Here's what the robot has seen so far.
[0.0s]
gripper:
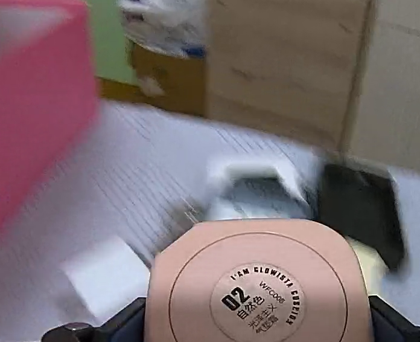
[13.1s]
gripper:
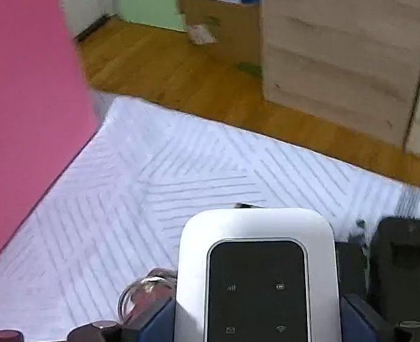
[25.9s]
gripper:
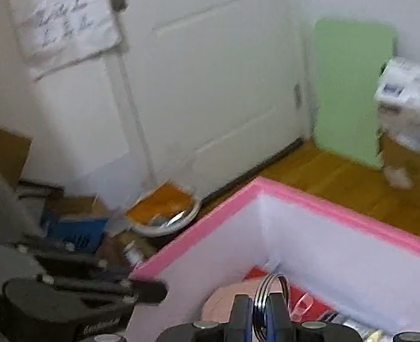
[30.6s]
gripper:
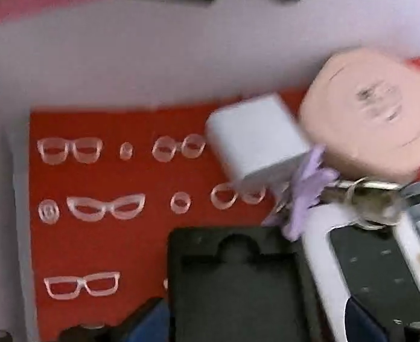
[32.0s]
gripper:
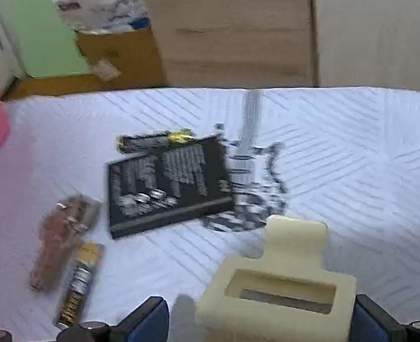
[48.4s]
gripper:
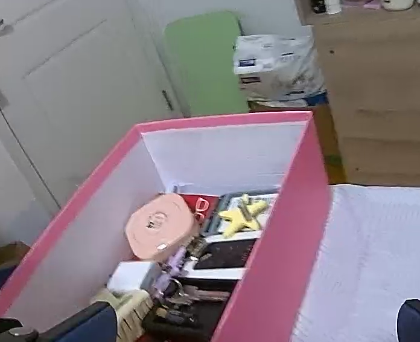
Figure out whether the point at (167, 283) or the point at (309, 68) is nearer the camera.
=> The point at (167, 283) is nearer the lens.
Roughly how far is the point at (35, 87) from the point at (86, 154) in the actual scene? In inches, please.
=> Best guess: 13.9 inches.
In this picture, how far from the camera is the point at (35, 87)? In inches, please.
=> The camera is 61.1 inches from the point at (35, 87).
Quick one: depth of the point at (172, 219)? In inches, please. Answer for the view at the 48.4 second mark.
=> 18.2 inches from the camera.
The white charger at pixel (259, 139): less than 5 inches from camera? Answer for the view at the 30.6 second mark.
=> No.
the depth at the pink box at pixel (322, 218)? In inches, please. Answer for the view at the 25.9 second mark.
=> I'd say 13.6 inches.
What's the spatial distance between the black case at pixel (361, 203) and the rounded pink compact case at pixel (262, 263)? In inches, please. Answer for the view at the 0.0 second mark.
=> Straight line: 7.8 inches.
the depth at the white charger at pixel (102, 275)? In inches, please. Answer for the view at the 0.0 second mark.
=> 9.5 inches.
